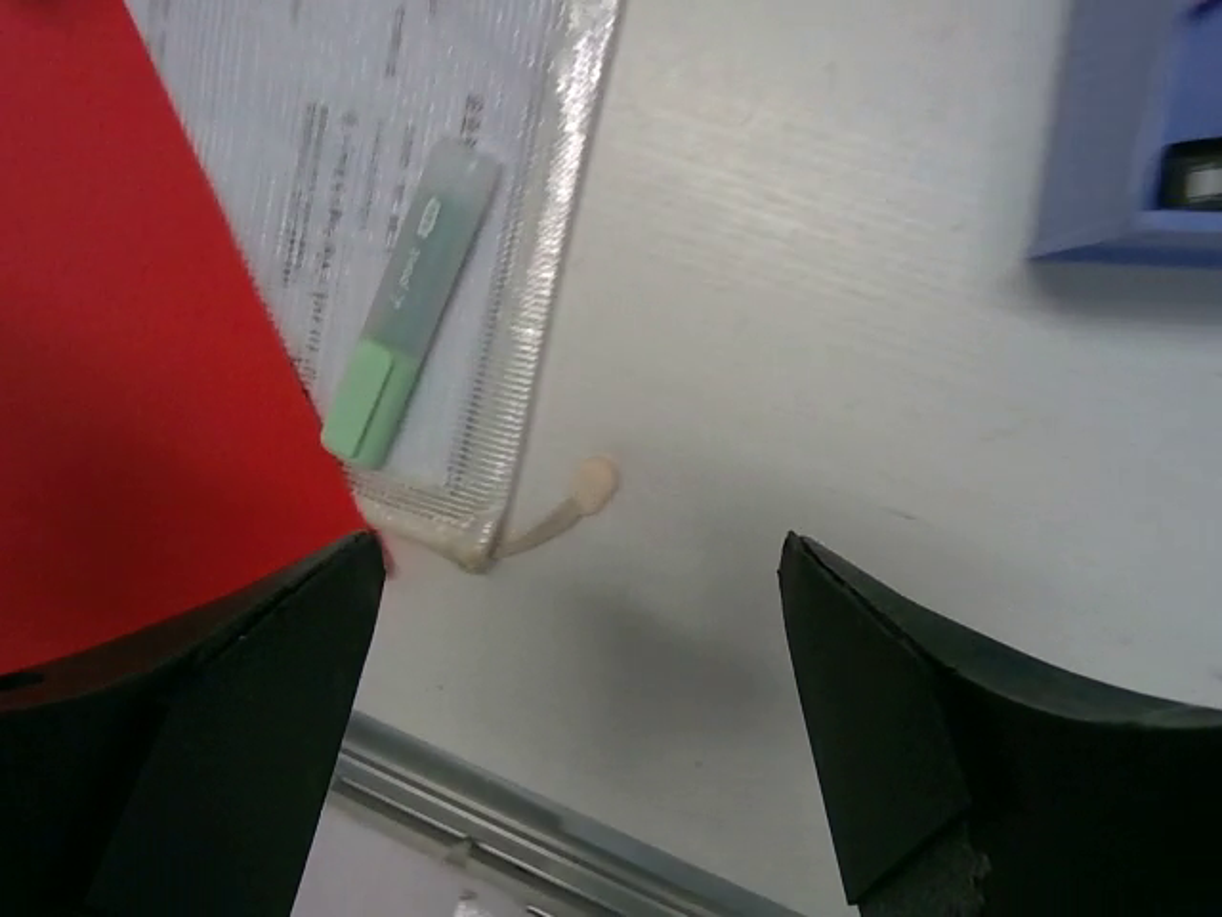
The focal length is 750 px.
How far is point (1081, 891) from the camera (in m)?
0.06
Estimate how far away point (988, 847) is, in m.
0.07
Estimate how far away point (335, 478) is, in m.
0.28
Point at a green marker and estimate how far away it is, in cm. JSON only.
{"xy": [455, 190], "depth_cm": 25.0}
